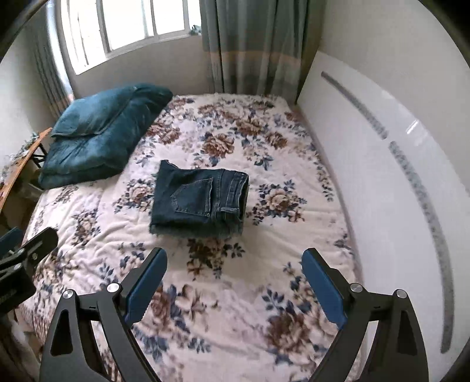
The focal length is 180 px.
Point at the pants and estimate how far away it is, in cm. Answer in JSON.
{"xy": [200, 200], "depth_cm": 44.4}
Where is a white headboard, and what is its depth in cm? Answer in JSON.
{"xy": [382, 176], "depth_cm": 46.0}
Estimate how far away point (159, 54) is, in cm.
100.1
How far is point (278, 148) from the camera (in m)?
0.786
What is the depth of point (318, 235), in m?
0.542
